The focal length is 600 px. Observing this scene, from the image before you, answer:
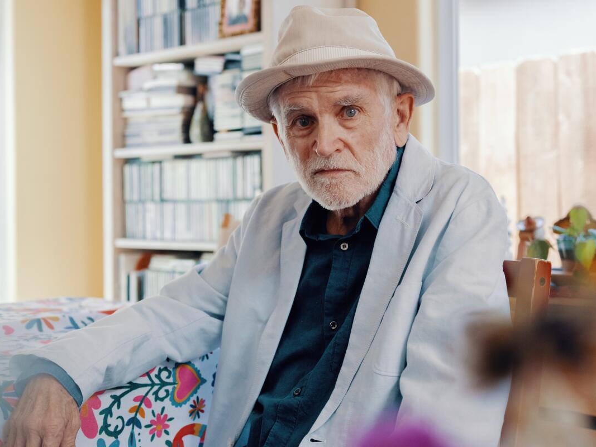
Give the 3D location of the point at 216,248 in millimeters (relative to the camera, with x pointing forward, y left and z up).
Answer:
(2390, 325, -99)

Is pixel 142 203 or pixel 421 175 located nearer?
pixel 421 175

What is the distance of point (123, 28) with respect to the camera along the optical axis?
269cm

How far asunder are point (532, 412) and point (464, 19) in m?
1.62

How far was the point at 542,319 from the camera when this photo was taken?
0.96 feet

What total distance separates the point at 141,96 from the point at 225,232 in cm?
93

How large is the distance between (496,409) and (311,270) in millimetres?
448

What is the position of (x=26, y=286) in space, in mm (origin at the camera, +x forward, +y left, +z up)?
(2803, 1264, -293)

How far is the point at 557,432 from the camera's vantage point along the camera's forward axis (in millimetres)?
936

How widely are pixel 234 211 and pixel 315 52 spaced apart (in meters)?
1.48

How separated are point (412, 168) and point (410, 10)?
1.23m

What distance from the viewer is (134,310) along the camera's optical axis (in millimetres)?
1144

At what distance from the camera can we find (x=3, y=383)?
899mm

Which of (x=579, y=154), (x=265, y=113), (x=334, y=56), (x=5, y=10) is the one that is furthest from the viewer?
(x=5, y=10)

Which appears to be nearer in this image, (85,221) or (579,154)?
(579,154)

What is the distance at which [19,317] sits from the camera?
129 centimetres

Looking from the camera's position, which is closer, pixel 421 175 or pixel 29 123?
pixel 421 175

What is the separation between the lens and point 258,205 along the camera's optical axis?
1.35 metres

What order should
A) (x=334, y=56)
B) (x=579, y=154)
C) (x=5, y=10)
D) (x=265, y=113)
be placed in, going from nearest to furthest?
(x=334, y=56), (x=265, y=113), (x=579, y=154), (x=5, y=10)

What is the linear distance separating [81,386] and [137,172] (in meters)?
1.90

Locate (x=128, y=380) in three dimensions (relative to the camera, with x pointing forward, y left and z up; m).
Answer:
(1.04, 0.29, -0.27)

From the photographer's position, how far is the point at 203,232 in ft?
8.48

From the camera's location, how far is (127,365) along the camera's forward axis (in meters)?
1.03
